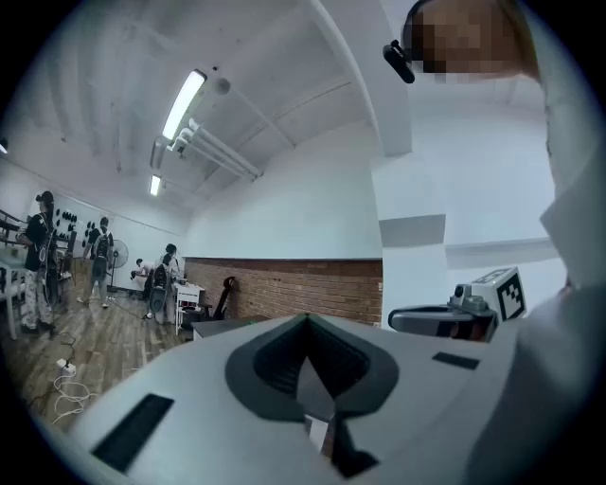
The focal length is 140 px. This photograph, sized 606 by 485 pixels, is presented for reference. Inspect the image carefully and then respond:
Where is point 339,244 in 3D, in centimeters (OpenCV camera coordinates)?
(29.7, 2.0, 114.4)

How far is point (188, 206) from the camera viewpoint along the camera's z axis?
12.723 feet

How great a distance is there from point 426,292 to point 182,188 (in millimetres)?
4850

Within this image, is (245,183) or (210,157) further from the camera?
(245,183)

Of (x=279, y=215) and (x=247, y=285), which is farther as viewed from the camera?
(x=247, y=285)

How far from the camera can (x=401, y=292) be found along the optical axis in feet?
2.466

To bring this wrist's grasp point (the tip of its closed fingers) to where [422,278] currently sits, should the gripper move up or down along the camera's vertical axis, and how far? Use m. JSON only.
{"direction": "down", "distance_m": 0.168}

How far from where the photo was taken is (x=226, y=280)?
177.3 cm

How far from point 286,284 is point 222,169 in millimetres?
2563

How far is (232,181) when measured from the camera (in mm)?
2803

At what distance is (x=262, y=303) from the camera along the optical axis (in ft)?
5.290

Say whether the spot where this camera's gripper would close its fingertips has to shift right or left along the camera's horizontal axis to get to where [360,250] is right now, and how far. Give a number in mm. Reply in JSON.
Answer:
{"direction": "right", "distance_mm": 426}

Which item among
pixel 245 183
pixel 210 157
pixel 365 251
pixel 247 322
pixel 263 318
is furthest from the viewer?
pixel 245 183

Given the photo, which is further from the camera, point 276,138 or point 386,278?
point 276,138

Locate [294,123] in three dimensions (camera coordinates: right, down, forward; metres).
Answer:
(-0.109, -1.566, 1.551)

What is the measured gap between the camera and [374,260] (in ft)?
3.531

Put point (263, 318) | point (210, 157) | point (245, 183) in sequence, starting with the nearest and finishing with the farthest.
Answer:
point (263, 318) → point (210, 157) → point (245, 183)

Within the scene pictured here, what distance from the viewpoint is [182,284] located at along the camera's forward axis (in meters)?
2.286

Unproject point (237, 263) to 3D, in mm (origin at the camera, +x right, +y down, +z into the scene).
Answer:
(-1040, 337, 2113)

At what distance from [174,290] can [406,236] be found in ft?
10.607

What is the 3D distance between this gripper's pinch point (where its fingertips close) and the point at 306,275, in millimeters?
1313

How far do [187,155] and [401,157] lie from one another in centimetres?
287.2

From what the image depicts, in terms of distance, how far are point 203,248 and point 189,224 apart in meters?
2.307

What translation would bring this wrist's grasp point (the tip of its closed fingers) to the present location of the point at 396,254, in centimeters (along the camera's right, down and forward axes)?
(59.9, 2.4, 72.2)

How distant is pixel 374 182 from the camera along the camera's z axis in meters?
0.877

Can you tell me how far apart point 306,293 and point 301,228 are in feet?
2.089

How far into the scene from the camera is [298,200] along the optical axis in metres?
1.527
